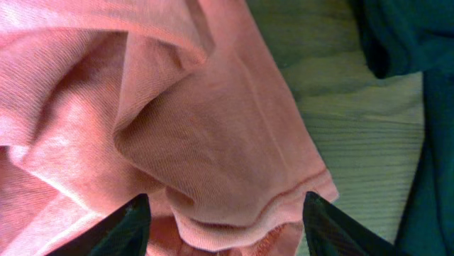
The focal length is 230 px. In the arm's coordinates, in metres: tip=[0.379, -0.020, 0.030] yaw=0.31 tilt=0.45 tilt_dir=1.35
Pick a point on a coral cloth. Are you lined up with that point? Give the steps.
Coral cloth: at (149, 109)
Spot straight below the gripper: (215, 196)
Error right in the picture ~ -0.031 m
Error up in the picture ~ 0.043 m
Picture right, in the arm's axes = (cos(yaw), sin(yaw)) = (cos(0.31), sin(0.31)) = (0.952, 0.305)
Picture up, in the arm's axes = (-sin(yaw), cos(yaw)) = (-0.305, 0.952)
Move = error right * picture right + error up * picture up = -0.031 * (0.952, 0.305) + 0.043 * (-0.305, 0.952) = (-0.043, 0.031) m
Target = tip + move = (0.379, -0.020) + (-0.043, 0.031) = (0.336, 0.011) m
Distance to move = sqrt((-0.043)**2 + 0.031**2) = 0.053 m
Lined up (within 0.02 m)? 0.053 >= 0.02, so no
